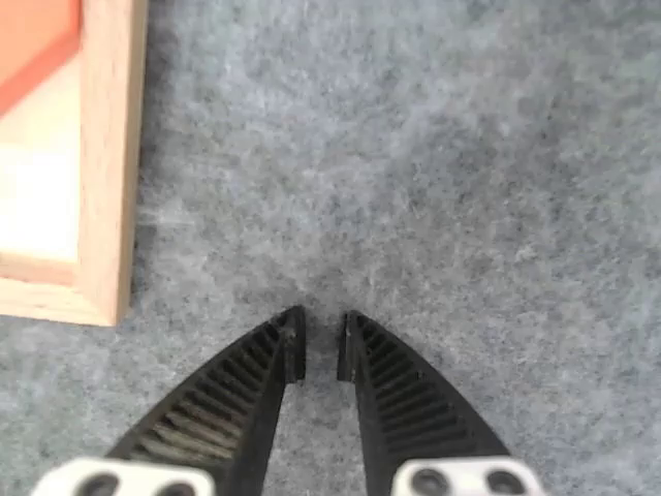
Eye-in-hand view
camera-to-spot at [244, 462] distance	7.7 cm
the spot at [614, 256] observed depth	11.9 cm
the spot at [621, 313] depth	12.3 cm
